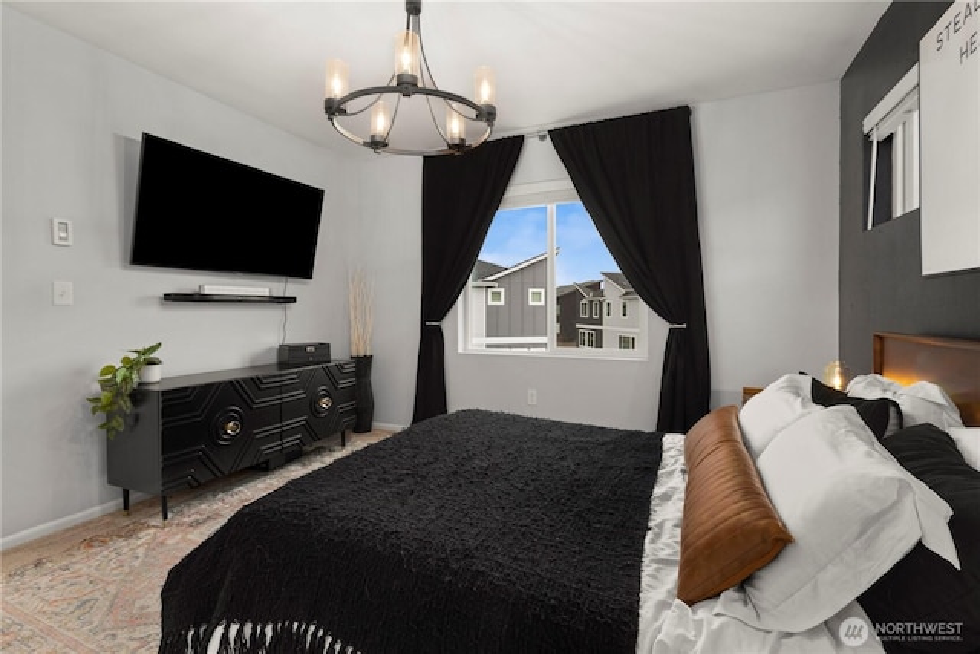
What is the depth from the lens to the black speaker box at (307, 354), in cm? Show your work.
Opposite edges: (277, 355), (331, 353)
Actual size across the line of sight ≈ 41.0 cm
Size in pixels = √((331 − 277)² + (355 − 353)²) = 54 px
Focal length ≈ 500 px
Depth = focal length × actual size / size in pixels = 500 × 41.0 / 54 = 379.6 cm
